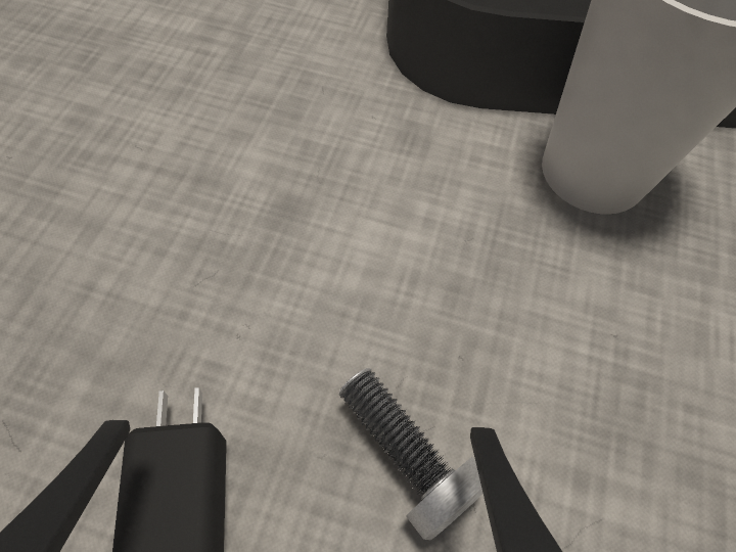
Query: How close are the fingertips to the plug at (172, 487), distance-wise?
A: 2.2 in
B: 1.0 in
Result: A
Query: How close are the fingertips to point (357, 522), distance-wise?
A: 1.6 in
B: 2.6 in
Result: B
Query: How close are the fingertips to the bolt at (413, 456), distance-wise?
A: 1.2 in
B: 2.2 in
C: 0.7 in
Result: B
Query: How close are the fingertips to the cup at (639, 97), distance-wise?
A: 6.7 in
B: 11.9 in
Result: A
